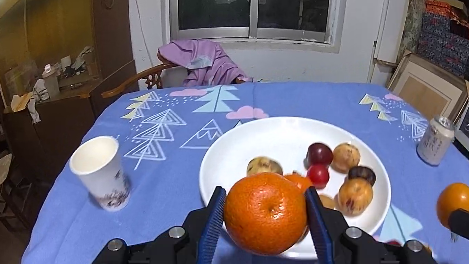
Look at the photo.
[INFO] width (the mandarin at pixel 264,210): 4.3 cm.
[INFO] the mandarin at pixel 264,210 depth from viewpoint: 9.8 cm.
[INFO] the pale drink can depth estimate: 30.9 cm.
